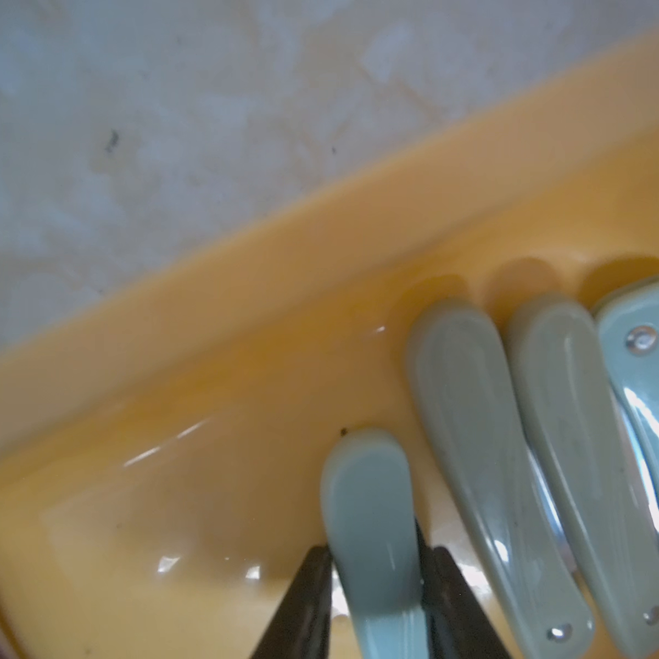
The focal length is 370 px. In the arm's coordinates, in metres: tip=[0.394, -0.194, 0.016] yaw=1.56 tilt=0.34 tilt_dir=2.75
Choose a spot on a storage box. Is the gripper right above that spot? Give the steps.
Storage box: at (225, 342)
Spot straight below the gripper: (363, 551)
Offset right in the picture ≈ -0.031 m
Offset up in the picture ≈ 0.053 m
Picture right, in the arm's axes = (cos(yaw), sin(yaw)) = (cos(1.56), sin(1.56)) = (0.011, 1.000)
Picture up, in the arm's axes = (-sin(yaw), cos(yaw)) = (-1.000, 0.011)
Move = offset right × picture right + offset up × picture up = -0.031 × (0.011, 1.000) + 0.053 × (-1.000, 0.011) = (-0.053, -0.030) m
New position = tip + move = (0.394, -0.194) + (-0.053, -0.030) = (0.341, -0.224) m
Length of the move = √((-0.053)² + (-0.030)²) = 0.061 m
Lined up (within 0.02 m)? 0.061 ≥ 0.02, so no
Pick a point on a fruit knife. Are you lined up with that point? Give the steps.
Fruit knife: at (366, 491)
Spot straight below the gripper: (363, 551)
Offset right in the picture ≈ 0.000 m
Offset up in the picture ≈ 0.022 m
Picture right, in the arm's axes = (cos(yaw), sin(yaw)) = (cos(1.56), sin(1.56)) = (0.011, 1.000)
Picture up, in the arm's axes = (-sin(yaw), cos(yaw)) = (-1.000, 0.011)
Move = offset right × picture right + offset up × picture up = 0.000 × (0.011, 1.000) + 0.022 × (-1.000, 0.011) = (-0.022, 0.000) m
New position = tip + move = (0.394, -0.194) + (-0.022, 0.000) = (0.372, -0.194) m
Length of the move = √((-0.022)² + 0.000²) = 0.022 m
Lined up (within 0.02 m)? 0.022 ≥ 0.02, so no
